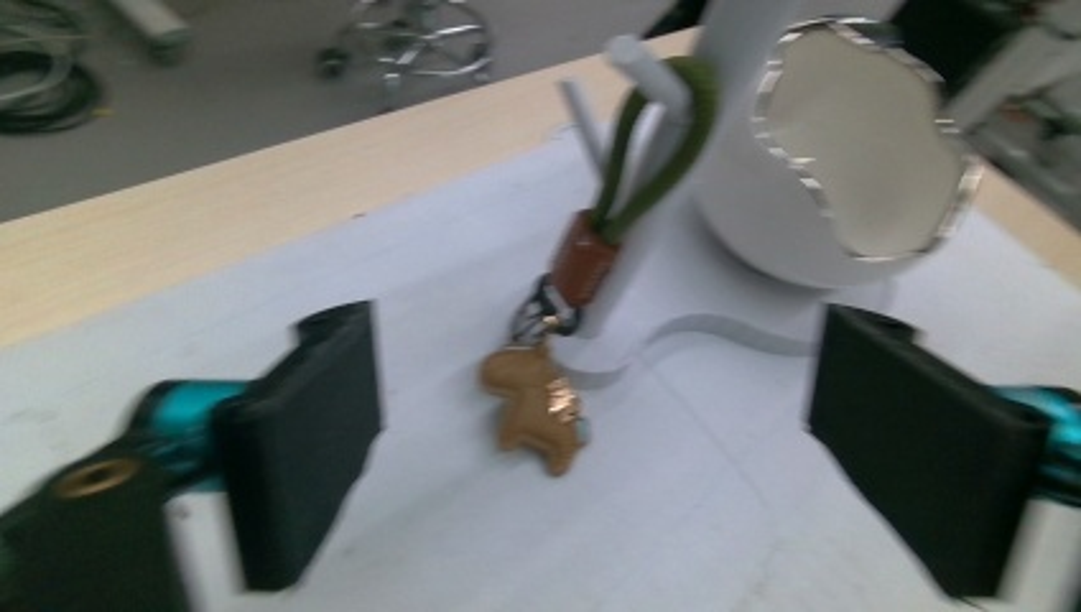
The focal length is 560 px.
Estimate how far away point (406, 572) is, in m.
0.196
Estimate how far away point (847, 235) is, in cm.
30.3
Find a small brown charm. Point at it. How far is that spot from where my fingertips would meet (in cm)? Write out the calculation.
Where the fingertips would meet: at (587, 342), depth ≈ 11.4 cm
Small brown charm: at (541, 427), depth ≈ 22.8 cm
Forward = object depth − fingertip depth = 22.8 − 11.4 = 11.4 cm
Right of the fingertips ≈ -0.9 cm
Down from the fingertips ≈ 4.2 cm
Total distance = √(forward² + right² + down²) = √(11.4² + (-0.9)² + 4.2²) = 12.2 cm
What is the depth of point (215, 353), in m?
0.223
